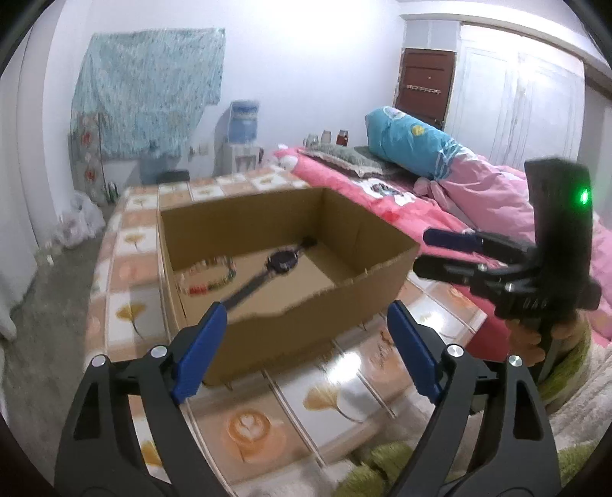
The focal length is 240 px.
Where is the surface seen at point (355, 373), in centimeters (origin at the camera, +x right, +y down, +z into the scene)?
(5.8, 15.6, 24.7)

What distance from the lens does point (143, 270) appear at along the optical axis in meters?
0.325

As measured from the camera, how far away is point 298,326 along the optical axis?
0.212 metres

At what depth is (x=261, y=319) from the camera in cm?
17.2

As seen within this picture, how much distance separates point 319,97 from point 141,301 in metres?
2.453

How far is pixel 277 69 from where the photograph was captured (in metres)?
1.725

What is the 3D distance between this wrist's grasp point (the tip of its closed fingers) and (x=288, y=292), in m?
0.220

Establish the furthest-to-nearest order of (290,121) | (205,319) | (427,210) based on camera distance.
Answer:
1. (290,121)
2. (427,210)
3. (205,319)

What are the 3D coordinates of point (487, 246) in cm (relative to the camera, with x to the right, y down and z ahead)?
(17.1, 0.3, 17.6)

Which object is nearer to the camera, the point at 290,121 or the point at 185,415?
the point at 185,415

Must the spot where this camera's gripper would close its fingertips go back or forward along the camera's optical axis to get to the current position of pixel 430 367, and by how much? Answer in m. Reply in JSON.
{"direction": "back", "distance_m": 0.065}

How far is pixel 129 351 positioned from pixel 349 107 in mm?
2833

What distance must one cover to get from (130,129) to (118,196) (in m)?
0.562

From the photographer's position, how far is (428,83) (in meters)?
2.171

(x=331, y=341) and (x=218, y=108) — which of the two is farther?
(x=218, y=108)

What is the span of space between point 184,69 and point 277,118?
1017 millimetres

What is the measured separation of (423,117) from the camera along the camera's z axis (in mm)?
2413

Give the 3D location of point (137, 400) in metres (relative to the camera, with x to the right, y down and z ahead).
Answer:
(-0.184, 0.170, 0.161)

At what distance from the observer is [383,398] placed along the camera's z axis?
8.68 inches

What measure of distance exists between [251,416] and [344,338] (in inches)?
6.16

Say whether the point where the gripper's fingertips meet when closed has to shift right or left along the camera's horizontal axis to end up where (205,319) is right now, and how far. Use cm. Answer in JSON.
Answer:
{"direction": "left", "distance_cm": 4.5}

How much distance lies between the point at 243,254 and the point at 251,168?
1.766 m

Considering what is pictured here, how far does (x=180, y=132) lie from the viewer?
1.605 meters

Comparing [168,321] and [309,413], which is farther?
[168,321]

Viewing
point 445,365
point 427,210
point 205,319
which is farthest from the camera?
point 427,210

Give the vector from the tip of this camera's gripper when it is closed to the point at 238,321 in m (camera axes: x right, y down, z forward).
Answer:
(-0.050, 0.022, 0.029)

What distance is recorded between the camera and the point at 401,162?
2.934 feet
